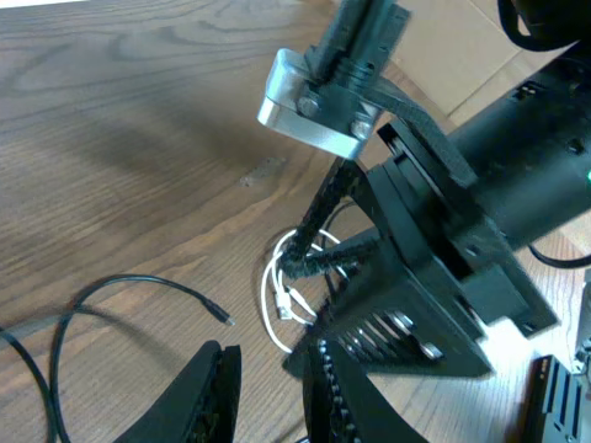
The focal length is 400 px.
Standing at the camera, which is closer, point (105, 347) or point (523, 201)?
point (523, 201)

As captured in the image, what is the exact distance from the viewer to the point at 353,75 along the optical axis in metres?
0.140

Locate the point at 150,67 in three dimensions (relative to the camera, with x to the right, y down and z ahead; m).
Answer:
(-0.176, -0.188, 0.475)

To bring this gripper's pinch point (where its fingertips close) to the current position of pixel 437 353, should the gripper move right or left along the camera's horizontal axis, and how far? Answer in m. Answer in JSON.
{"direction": "right", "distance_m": 0.059}

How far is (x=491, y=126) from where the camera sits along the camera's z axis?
15.9 cm

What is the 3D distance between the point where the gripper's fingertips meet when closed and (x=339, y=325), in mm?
66

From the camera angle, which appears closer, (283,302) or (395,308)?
(395,308)

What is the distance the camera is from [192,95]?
0.486 m

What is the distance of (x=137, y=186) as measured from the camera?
382 mm

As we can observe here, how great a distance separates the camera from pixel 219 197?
42.7cm

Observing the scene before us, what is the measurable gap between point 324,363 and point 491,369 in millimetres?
93

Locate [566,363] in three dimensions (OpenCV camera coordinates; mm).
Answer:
(391, 205, 594)

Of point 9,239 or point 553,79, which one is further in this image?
point 9,239

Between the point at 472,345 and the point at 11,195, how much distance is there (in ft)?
1.152

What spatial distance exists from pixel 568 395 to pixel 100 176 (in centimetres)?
60.8

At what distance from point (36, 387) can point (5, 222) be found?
0.434ft

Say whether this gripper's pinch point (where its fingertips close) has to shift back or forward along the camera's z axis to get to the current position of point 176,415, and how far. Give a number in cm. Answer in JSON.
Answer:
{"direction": "back", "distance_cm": 3.5}

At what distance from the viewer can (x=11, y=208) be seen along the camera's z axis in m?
0.312

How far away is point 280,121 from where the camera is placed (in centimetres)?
14.0

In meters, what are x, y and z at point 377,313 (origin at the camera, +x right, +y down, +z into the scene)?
(0.029, 0.033, 0.147)

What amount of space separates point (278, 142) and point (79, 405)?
0.368m

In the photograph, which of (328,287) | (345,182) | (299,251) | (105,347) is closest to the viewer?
(345,182)

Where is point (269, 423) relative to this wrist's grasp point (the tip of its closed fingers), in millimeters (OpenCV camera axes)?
(-16, 135, 237)

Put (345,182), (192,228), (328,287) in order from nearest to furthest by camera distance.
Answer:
1. (345,182)
2. (192,228)
3. (328,287)

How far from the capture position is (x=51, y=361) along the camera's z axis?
0.274 m

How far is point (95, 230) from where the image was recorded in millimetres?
339

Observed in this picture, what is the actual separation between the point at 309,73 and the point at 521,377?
0.546m
